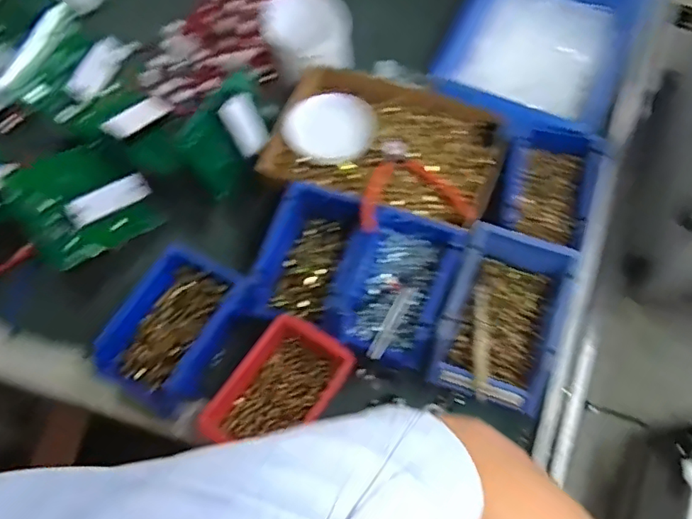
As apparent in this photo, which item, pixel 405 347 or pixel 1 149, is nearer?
pixel 405 347

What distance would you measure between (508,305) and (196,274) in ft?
1.171

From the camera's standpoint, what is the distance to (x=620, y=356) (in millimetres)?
648

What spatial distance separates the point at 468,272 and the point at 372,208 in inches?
5.10

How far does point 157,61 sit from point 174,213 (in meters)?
0.237

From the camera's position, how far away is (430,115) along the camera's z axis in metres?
0.728

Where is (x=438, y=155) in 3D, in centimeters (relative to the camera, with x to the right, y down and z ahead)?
(12.0, -13.0, 70.8)

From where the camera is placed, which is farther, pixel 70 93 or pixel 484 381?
pixel 70 93

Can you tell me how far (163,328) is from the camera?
25.22 inches

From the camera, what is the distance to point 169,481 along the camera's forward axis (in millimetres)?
177

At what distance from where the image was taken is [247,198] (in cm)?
72.1

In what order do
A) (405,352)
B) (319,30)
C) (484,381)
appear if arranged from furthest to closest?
1. (319,30)
2. (405,352)
3. (484,381)

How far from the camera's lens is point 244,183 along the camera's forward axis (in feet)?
2.348

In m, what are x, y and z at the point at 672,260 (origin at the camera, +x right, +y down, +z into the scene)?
(0.353, 0.000, 0.564)

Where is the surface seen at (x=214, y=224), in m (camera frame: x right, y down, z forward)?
(-0.162, -0.042, 0.745)

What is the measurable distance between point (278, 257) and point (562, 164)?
1.222ft

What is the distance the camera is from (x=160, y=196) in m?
0.733

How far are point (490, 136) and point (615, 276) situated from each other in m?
0.235

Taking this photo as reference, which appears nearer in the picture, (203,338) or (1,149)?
(203,338)

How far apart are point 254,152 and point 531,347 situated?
0.404 metres

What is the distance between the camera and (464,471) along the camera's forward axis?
0.277m

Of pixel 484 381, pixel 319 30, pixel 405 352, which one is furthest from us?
pixel 319 30

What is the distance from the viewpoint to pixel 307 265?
0.668 meters
